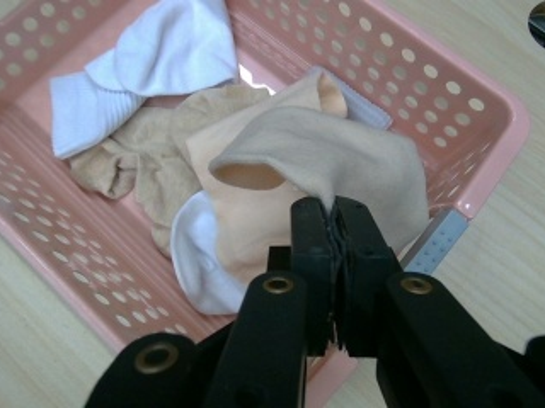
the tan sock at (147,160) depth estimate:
0.25 m
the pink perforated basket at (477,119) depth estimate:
0.19 m
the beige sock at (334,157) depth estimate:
0.13 m
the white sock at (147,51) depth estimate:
0.26 m
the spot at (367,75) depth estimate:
0.24 m
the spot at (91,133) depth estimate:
0.25 m
